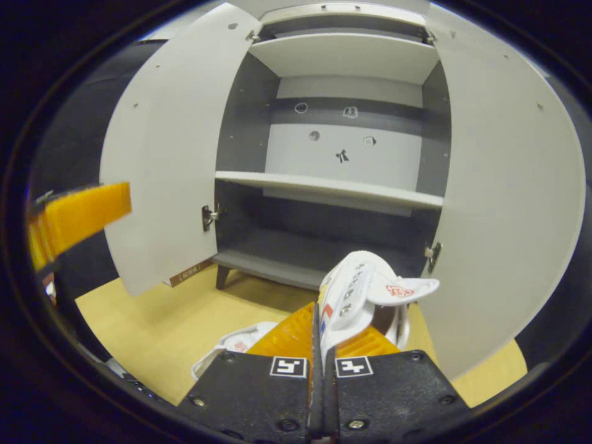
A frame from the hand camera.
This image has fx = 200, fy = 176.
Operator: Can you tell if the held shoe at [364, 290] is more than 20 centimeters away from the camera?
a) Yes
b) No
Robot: b) No
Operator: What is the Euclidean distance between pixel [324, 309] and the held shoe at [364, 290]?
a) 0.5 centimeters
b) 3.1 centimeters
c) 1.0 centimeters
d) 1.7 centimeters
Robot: b) 3.1 centimeters
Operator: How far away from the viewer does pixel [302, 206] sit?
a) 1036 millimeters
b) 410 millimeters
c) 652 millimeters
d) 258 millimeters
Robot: d) 258 millimeters
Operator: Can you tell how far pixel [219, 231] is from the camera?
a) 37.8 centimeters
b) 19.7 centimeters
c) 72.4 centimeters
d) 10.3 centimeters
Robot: b) 19.7 centimeters
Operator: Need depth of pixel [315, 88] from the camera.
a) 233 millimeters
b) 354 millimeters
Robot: a) 233 millimeters
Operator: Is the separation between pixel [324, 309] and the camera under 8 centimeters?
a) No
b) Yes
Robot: a) No
